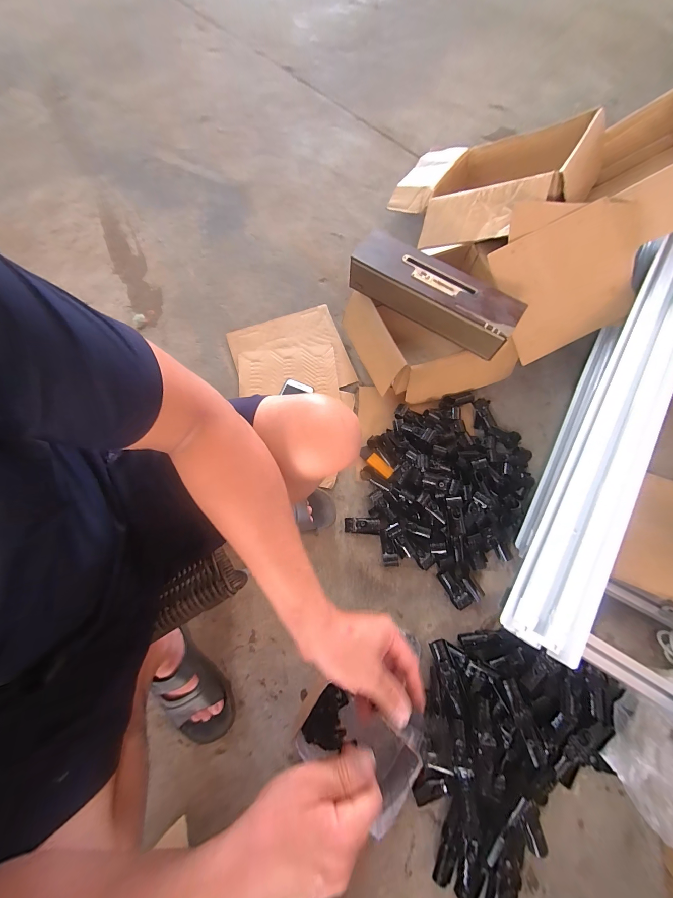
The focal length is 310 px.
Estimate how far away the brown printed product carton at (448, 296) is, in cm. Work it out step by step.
Edges: (352, 253), (510, 334)
Actual span ≈ 39.3 cm
Span in pixels = √((510 − 352)² + (334 − 253)²) = 178 px
Depth = focal length × actual span ÷ span in pixels = 310 × 39.3 ÷ 178 = 68.4 cm
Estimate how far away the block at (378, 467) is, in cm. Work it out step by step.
Edges: (368, 456), (392, 475)
Actual span ≈ 7.3 cm
Span in pixels = √((392 − 368)² + (475 − 456)²) = 31 px
Depth = focal length × actual span ÷ span in pixels = 310 × 7.3 ÷ 31 = 73.0 cm
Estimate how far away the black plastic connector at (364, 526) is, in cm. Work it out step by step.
Edges: (344, 525), (381, 527)
Actual span ≈ 8.4 cm
Span in pixels = √((381 − 344)² + (527 − 525)²) = 37 px
Depth = focal length × actual span ÷ span in pixels = 310 × 8.4 ÷ 37 = 70.4 cm
